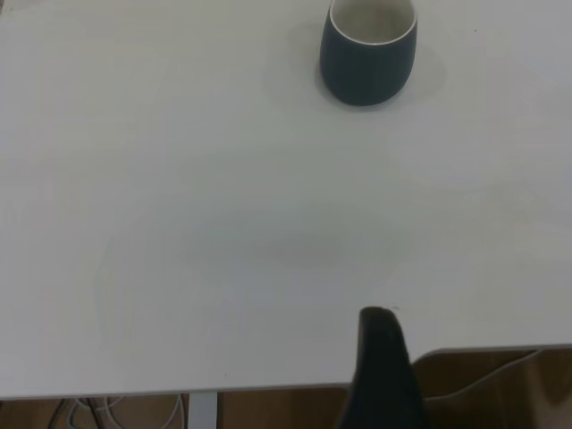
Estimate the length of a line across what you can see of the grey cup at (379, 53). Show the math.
Real span ≈ 8.8 cm
Edge pixels: (320, 53), (415, 53)
Span in the image = 415 - 320 = 95 px
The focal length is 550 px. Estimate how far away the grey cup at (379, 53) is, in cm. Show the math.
Depth = focal length · real span / span in the image = 550 · 8.8 / 95 = 50.9 cm
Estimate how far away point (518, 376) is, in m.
1.240
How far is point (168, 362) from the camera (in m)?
0.451
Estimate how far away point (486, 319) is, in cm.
46.0
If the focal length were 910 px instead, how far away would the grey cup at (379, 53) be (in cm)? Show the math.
Depth = focal length · real span / span in the image = 910 · 8.8 / 95 = 84.3 cm
